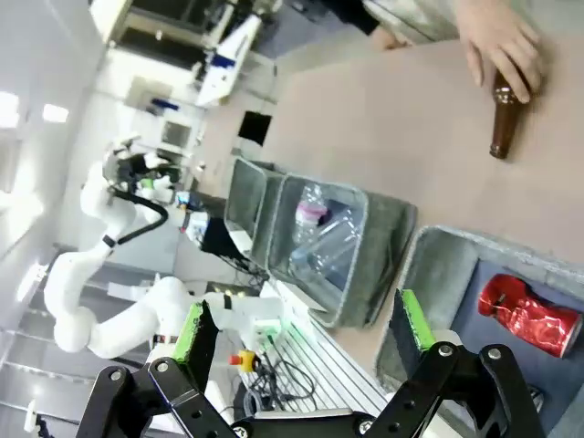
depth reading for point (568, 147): 29.6cm.
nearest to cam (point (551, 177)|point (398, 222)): Point (551, 177).
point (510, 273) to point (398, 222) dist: 19.8cm.
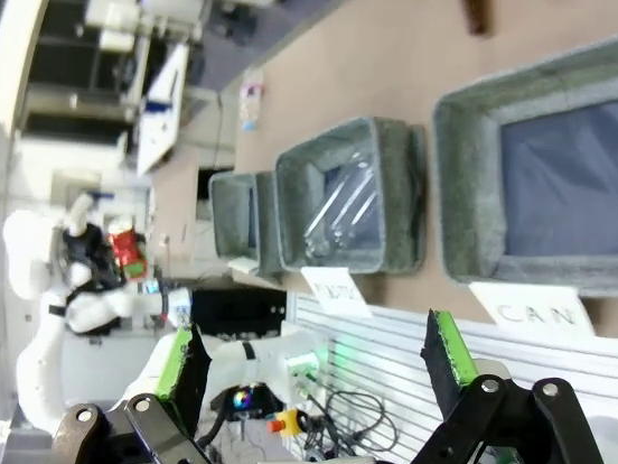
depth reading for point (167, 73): 220.2cm.
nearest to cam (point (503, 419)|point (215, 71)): Point (503, 419).
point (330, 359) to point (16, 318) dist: 552.9cm.
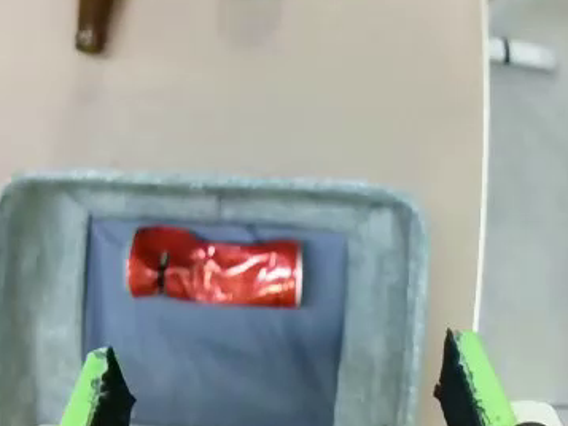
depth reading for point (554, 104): 136.3cm.
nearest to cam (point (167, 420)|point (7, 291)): Point (7, 291).
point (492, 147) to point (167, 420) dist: 114.5cm.
